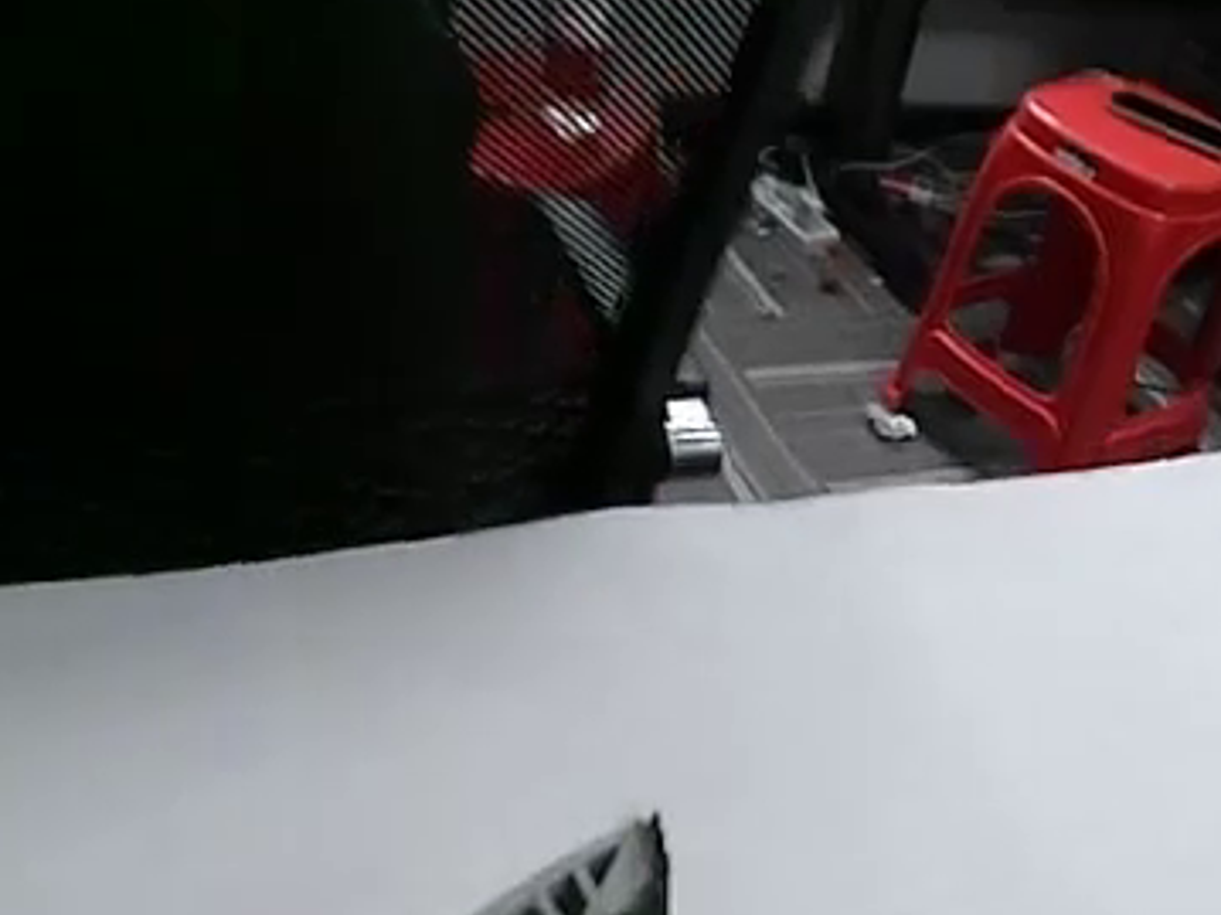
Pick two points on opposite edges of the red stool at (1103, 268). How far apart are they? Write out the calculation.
Real size ~ 40.3 cm
Endpoints: (1028, 449), (1172, 104)
Apparent size = sqrt((1172 - 1028)**2 + (449 - 104)**2) = 374 px
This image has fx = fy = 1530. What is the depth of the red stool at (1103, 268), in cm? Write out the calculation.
Depth = focal length * real size / apparent size = 1530 * 40.3 / 374 = 164.9 cm
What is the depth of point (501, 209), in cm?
54.4
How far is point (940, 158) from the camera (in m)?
2.288
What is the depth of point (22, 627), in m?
0.432
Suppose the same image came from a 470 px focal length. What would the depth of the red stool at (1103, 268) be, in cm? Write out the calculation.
Depth = focal length * real size / apparent size = 470 * 40.3 / 374 = 50.6 cm
